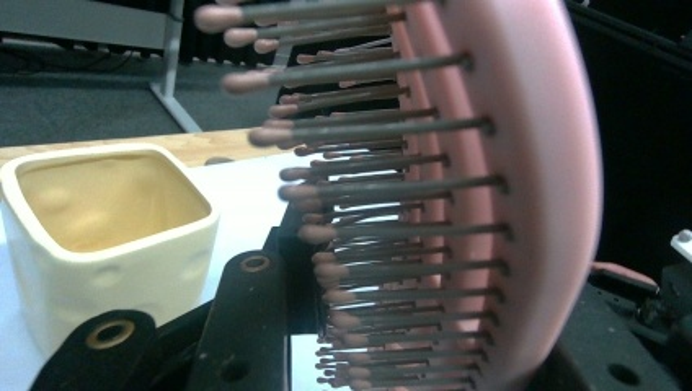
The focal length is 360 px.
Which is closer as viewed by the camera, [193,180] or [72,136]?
[193,180]

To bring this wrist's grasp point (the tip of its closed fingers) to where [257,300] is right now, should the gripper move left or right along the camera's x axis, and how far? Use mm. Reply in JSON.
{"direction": "left", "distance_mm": 26}

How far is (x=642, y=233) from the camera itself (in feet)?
2.773

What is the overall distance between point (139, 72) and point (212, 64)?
0.514 metres

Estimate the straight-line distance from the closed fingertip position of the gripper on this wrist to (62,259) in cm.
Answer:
13.0

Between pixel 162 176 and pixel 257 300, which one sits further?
pixel 162 176

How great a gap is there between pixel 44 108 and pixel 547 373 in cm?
176.0

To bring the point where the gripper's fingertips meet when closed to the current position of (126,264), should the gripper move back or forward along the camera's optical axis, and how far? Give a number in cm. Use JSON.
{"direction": "forward", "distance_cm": 4.6}

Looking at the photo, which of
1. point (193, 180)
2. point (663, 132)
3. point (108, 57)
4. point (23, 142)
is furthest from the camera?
point (108, 57)

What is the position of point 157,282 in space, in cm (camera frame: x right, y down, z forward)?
(-9.8, 4.5, 18.2)

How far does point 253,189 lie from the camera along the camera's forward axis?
0.410 metres

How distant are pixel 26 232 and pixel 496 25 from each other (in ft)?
0.620

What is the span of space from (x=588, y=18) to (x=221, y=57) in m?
2.001

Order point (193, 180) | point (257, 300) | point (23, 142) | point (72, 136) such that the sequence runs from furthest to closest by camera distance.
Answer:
point (72, 136) → point (23, 142) → point (193, 180) → point (257, 300)

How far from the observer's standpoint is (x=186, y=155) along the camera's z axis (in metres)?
0.444

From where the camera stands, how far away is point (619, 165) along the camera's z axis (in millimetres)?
861

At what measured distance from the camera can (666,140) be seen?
0.808 metres

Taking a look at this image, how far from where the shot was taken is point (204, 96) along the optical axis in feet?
6.038

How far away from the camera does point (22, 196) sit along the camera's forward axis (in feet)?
0.517

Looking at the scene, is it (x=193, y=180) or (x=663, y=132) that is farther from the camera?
(x=663, y=132)

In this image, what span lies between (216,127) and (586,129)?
174.9cm

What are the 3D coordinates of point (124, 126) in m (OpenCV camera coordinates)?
(-0.889, -0.281, 1.415)

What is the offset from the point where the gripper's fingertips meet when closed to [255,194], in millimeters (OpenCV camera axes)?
(-113, -9, 291)

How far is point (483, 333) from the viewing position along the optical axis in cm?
6.4

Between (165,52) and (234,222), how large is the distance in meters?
1.508

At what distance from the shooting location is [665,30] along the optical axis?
2.779 feet

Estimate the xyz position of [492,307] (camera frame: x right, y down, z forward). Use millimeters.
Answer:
(25, 19, 60)
